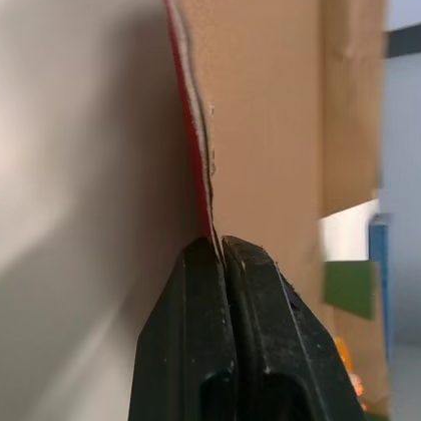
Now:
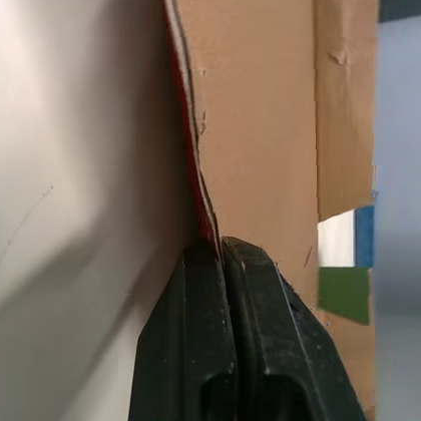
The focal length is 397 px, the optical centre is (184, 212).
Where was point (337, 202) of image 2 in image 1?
[340, 195]
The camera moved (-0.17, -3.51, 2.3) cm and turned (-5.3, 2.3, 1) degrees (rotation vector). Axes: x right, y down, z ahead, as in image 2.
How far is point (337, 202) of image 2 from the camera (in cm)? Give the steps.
Same point in image 1: (340, 195)
Lens distortion: small
Without the rotation = (340, 195) rotated by (5.3, -2.3, -1) degrees = (322, 156)
Disparity in y = 156 - 202 = -46 px
Pixels from centre = 156 - 212 = -56 px
Depth = (focal length * move down - pixels from centre * move ahead) / disparity = (397 * (-3.51) - (-56) * 2.3) / (-46) = (-1393.47 - (-128.8)) / (-46) = -1264.67 / (-46) = 27.5 cm
